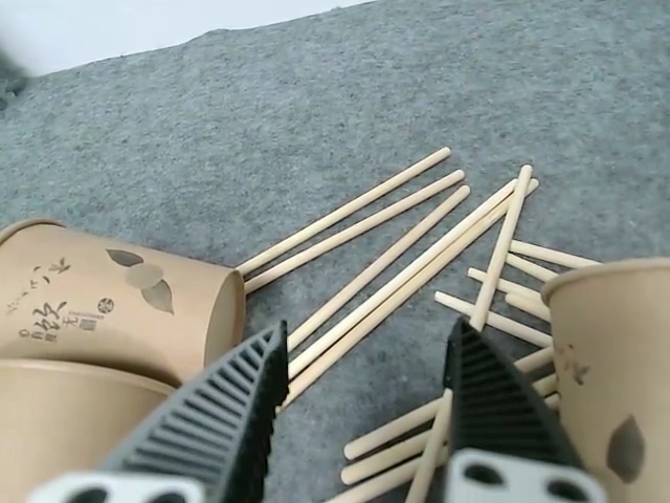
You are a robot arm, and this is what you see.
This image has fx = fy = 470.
Q1. which is deeper the chopsticks near [398, 253] or pixel [493, 38]
A1. The more distant is pixel [493, 38].

Q2. Estimate how far from the lens pixel [407, 444] is.
A2. Around 17.5cm.

Q3. For pixel [132, 125] and pixel [316, 212], which is farther from the camera?
A3. Pixel [132, 125] is further.

Q4. From this vantage point, how far off is pixel [24, 63]?
A4. Its depth is about 40.0cm.

Q5. Can you tell how far pixel [259, 424] is from the camera?
A5. I'd estimate 9.7cm.

Q6. What's the spatial distance between pixel [493, 38] and the chopsticks near [398, 253]?
A6. Straight line: 19.1cm.

Q7. Estimate how far from the lens pixel [288, 407] is.
A7. It's roughly 19.4cm from the lens.

Q8. I'd like to know the distance between pixel [24, 63] and pixel [132, 125].
A8. Just about 15.0cm.

